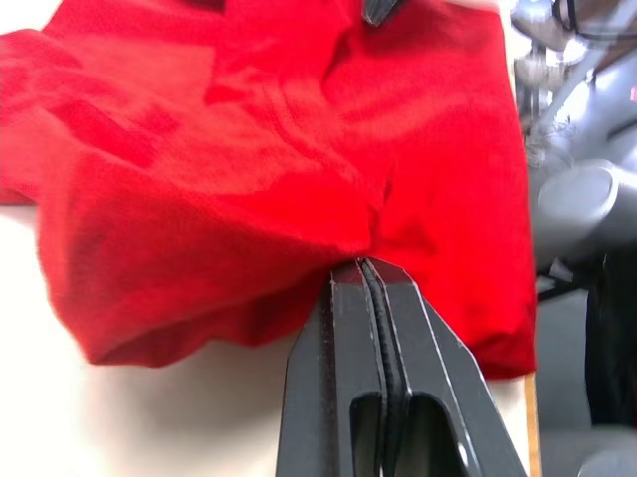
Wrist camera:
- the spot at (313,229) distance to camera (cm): 8.0
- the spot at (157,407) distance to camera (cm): 9.8
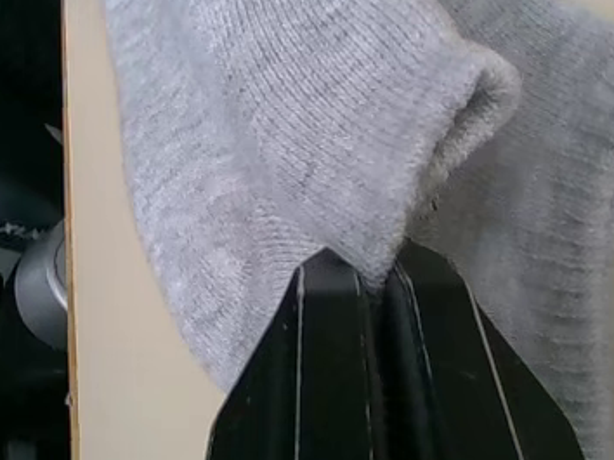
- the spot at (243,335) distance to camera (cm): 11.7
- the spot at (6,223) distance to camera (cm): 79.5
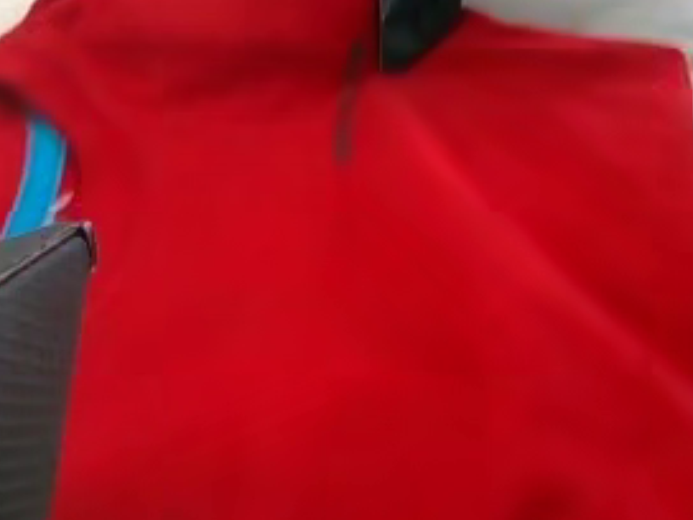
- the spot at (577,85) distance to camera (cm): 32.0
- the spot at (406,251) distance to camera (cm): 24.6
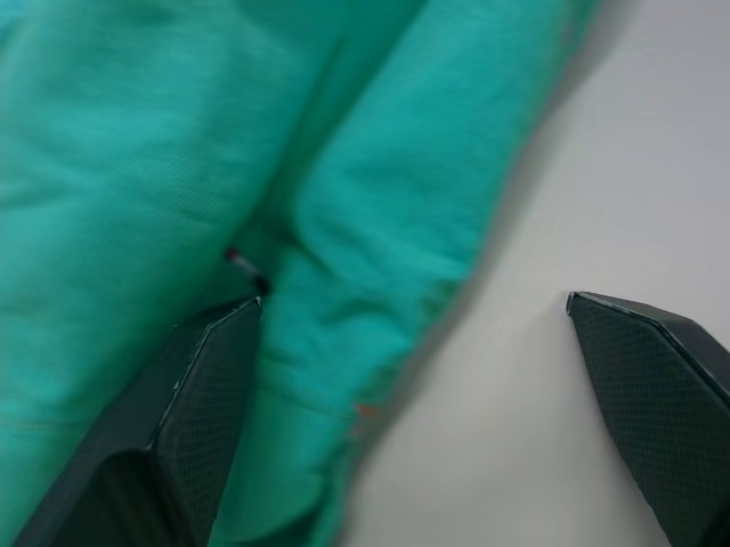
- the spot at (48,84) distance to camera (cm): 7.1
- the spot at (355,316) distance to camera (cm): 8.8
